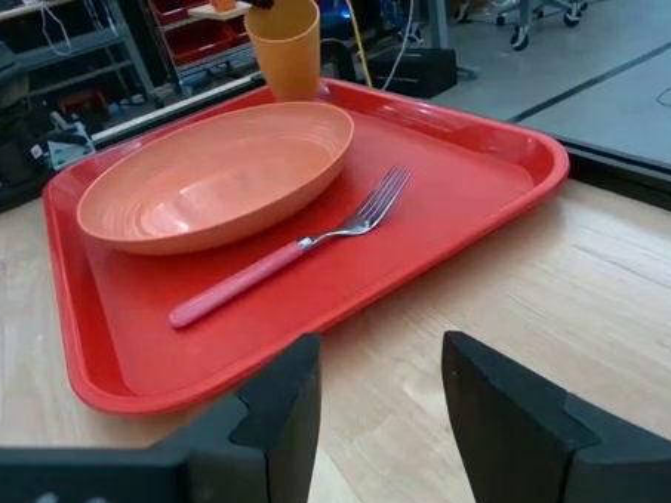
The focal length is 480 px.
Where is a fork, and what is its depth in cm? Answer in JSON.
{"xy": [363, 221], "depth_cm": 34.6}
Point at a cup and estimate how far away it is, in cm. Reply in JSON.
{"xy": [280, 27], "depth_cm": 53.1}
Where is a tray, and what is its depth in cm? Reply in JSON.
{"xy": [488, 164], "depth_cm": 37.6}
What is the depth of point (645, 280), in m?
0.250
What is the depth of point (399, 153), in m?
0.430
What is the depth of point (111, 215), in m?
0.416
